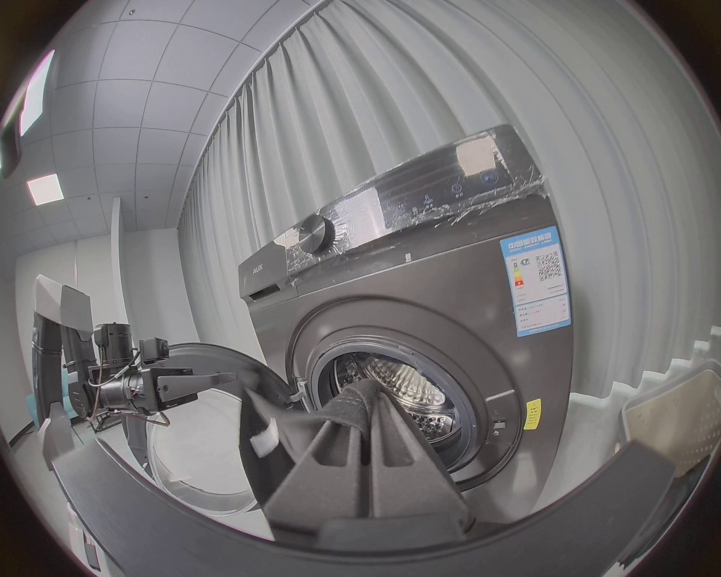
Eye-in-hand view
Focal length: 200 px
farther from camera: point [217, 243] or point [451, 315]?
Point [217, 243]
Calculate the distance from point [284, 206] to point [223, 281]. In inches, please.
48.5 inches
Tell me how far it is between point [468, 288] and point [245, 333]. In inches, please.
74.0 inches
